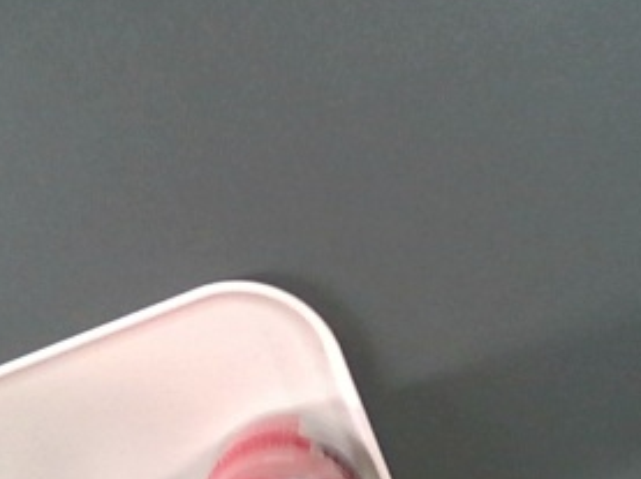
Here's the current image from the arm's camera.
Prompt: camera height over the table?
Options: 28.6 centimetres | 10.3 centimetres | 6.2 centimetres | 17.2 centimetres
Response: 28.6 centimetres

